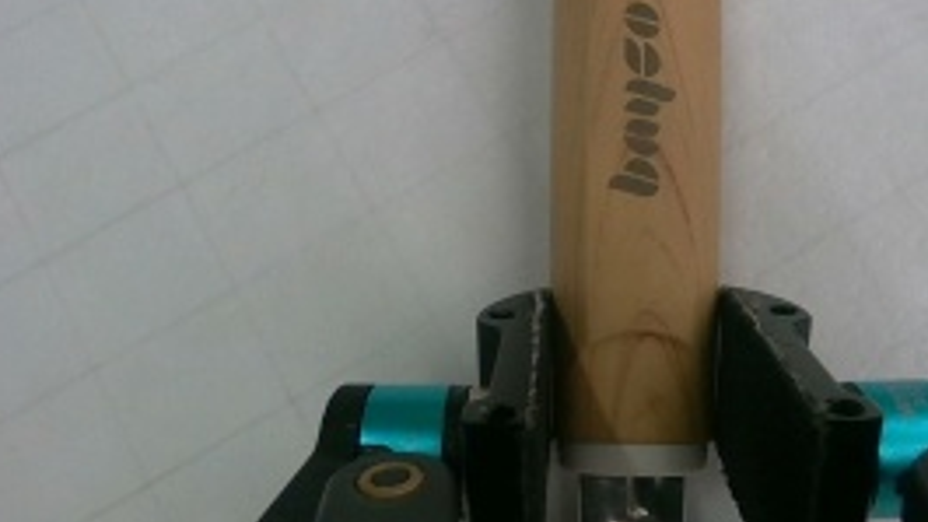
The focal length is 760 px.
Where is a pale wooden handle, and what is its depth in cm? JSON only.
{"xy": [635, 92], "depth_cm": 9.0}
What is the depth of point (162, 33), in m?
0.12
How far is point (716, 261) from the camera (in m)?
0.09
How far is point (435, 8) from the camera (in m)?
0.12
